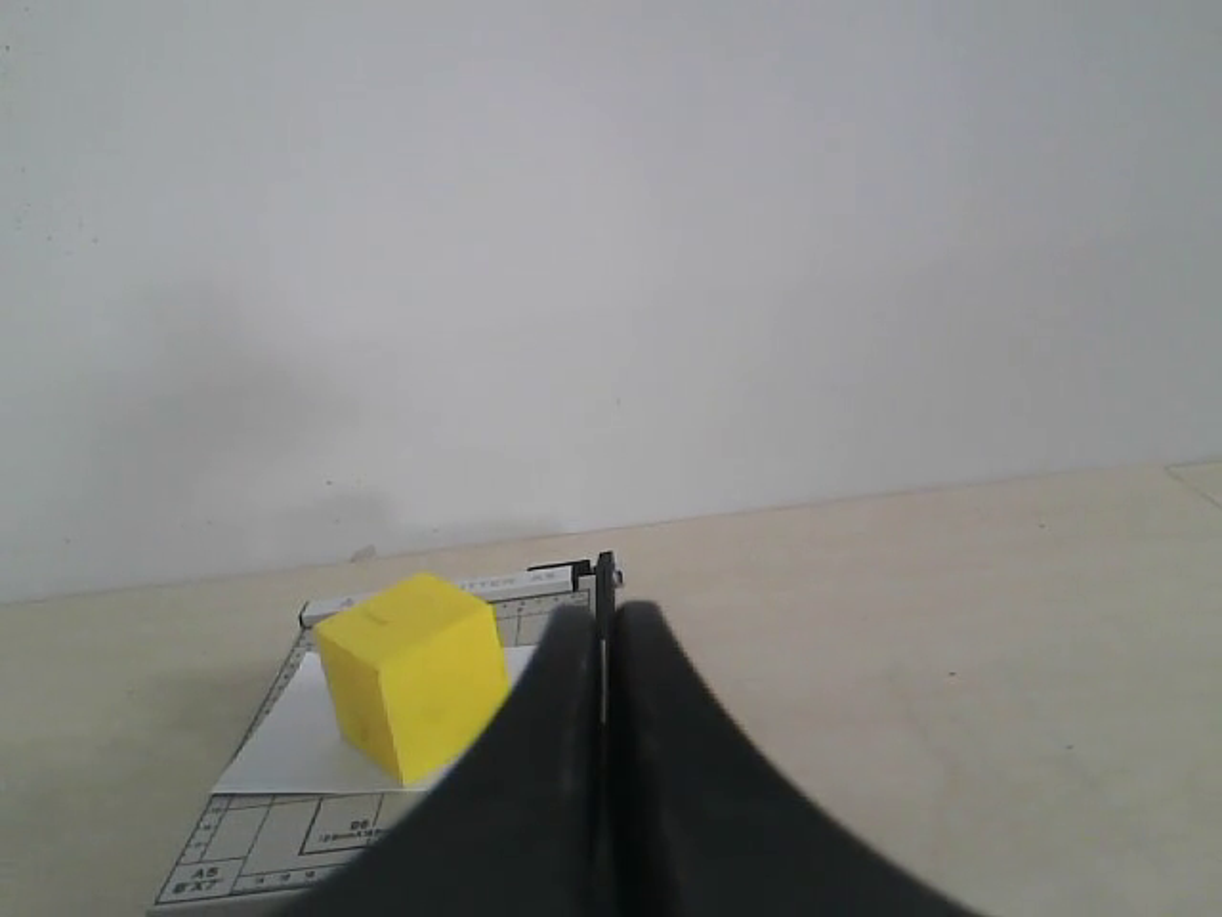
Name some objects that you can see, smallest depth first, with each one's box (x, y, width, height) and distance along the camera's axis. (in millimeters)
yellow cube: [315, 573, 195, 210], 412 mm
white paper sheet: [212, 646, 323, 149], 456 mm

